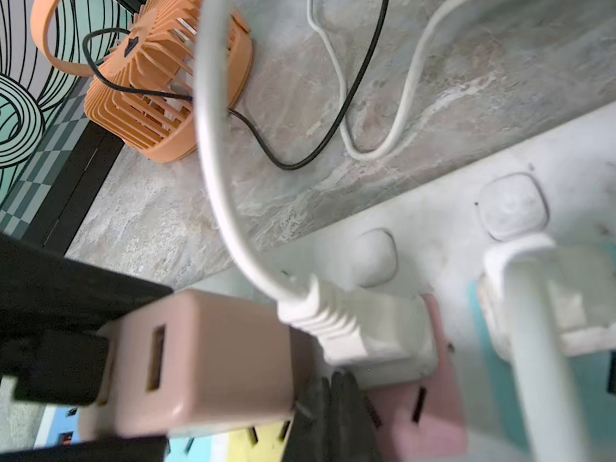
the orange fan at (149, 60) lateral offset from jaws: 125 millimetres left
distance camera to the orange fan at (149, 60): 258 millimetres
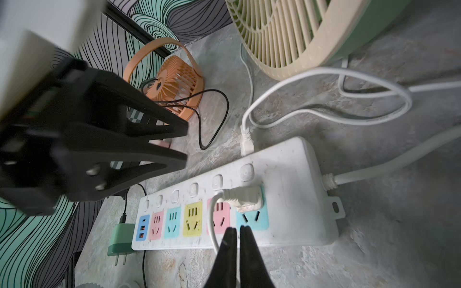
the power strip at (295, 219) lateral offset from jaws: 45 millimetres right
distance camera to the power strip at (295, 219): 120 millimetres
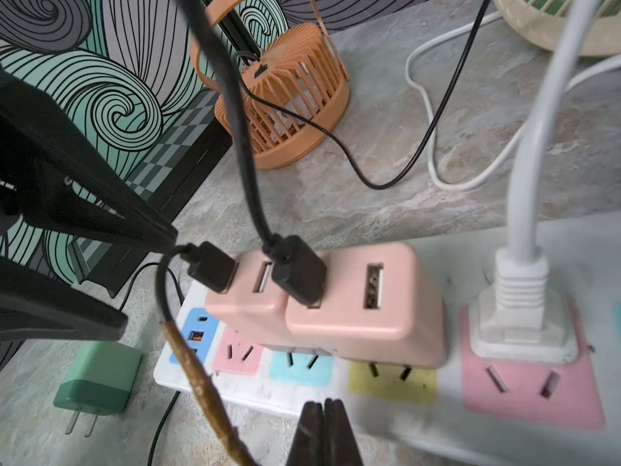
the green charger at (96, 386) lateral offset from jaws: 173 millimetres left
distance camera to the slatted round fan at (298, 77): 266 millimetres
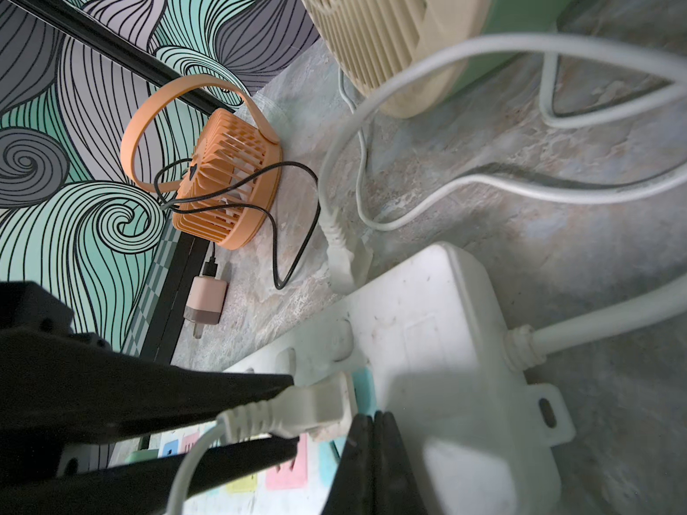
the small orange fan at (235, 146) lateral offset from jaws: 131 millimetres left
distance camera to the small orange fan at (235, 146): 288 millimetres
